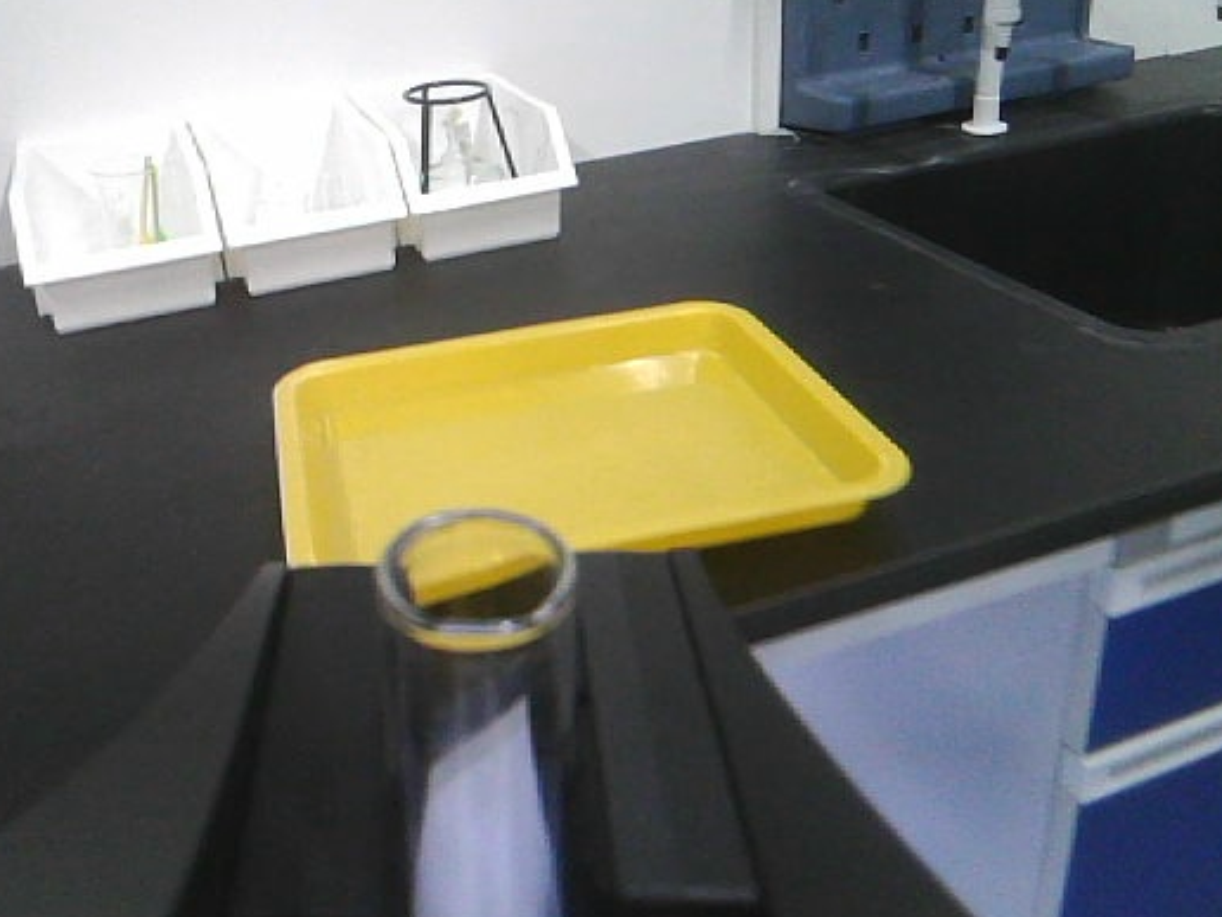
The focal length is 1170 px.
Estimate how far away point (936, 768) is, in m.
0.715
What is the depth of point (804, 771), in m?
0.087
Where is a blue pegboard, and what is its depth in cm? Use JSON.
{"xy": [882, 46], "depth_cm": 132.7}
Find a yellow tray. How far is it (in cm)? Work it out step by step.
Position in the image: (650, 427)
Edge pixels: (280, 470), (852, 406)
Apparent size = √((852 - 280)² + (470 - 406)²) = 576 px
Actual size ≈ 33.5 cm
Depth = focal length · actual size / apparent size = 1170 · 33.5 / 576 = 68.0 cm
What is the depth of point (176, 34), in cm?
110.5
